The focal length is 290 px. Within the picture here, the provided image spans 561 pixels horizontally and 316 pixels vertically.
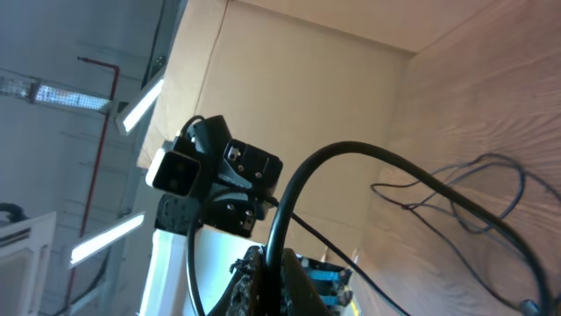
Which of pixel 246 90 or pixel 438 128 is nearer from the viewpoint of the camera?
pixel 438 128

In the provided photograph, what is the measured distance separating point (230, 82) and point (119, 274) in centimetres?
366.6

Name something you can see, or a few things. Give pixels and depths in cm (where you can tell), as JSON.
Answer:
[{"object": "cardboard wall", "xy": [298, 80], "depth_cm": 100.0}, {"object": "cord", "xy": [351, 147]}]

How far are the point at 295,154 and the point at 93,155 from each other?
3.21 meters

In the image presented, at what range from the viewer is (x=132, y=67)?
3.22 m

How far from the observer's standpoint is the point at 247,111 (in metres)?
1.01

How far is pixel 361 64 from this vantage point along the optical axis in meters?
0.99

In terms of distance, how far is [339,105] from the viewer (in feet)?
3.27

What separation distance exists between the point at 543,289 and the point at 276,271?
426 mm

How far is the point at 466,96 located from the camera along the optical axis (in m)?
0.58

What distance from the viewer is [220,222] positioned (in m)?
0.32

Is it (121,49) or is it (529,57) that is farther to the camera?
(121,49)

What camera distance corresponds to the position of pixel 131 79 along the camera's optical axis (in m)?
3.24

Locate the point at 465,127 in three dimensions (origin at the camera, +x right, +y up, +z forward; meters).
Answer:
(0.370, 0.057, 0.558)

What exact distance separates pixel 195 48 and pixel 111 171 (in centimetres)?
302.3

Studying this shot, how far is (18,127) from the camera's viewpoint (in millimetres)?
2470

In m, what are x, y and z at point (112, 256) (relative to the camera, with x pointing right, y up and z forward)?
(-2.110, -1.272, 3.589)

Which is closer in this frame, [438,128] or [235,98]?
[438,128]
